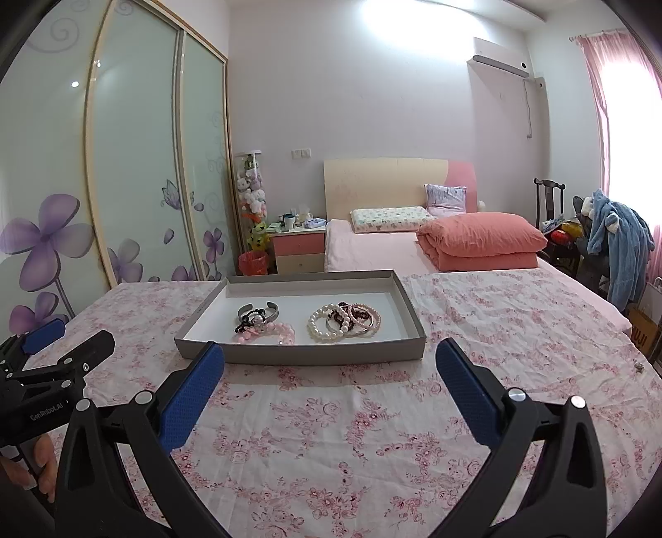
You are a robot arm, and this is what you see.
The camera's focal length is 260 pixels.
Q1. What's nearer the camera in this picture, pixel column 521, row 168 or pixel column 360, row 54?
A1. pixel column 360, row 54

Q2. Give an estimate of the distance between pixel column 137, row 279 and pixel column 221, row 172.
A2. roughly 1.35 metres

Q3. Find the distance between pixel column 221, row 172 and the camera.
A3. roughly 2.02 metres

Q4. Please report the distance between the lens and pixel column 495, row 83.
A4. roughly 1.79 metres

